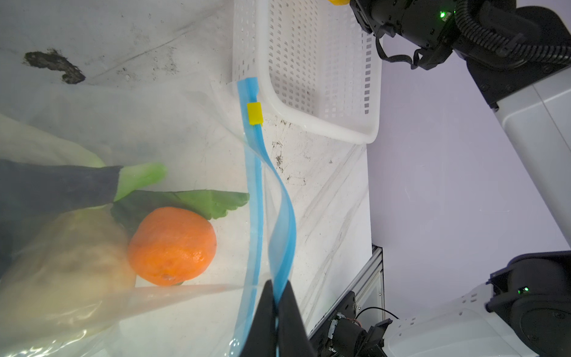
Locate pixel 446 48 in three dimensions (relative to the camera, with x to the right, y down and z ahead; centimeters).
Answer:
(16.9, -12.8, 22.1)

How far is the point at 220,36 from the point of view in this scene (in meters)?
0.248

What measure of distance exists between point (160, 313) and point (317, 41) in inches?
17.92

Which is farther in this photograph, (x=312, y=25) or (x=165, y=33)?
(x=312, y=25)

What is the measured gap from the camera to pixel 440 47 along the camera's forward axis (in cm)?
22.2

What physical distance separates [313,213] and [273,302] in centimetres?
33.5

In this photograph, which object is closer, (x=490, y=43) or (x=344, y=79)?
(x=490, y=43)

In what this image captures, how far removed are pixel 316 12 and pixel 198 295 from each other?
0.469 metres

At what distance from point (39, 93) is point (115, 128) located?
0.049 metres

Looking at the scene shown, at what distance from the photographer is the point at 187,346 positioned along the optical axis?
236 mm

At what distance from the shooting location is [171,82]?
0.696ft

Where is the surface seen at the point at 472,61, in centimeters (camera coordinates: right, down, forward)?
(17.9, -10.5, 20.2)

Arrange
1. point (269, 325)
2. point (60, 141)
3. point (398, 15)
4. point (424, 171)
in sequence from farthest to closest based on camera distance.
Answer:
point (424, 171)
point (398, 15)
point (60, 141)
point (269, 325)

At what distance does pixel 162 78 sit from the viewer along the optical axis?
20.6cm

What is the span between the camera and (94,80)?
16.8 cm

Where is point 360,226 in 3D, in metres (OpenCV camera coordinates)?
(0.202, 0.122, 0.567)

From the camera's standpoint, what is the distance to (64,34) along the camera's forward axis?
15.5 cm

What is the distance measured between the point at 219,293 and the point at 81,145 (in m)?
0.209

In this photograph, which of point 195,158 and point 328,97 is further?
point 328,97

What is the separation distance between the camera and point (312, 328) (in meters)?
0.420

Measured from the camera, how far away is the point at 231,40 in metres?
0.259

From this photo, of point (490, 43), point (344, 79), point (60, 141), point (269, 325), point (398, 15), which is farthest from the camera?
point (344, 79)

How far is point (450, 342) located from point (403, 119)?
18.37 inches
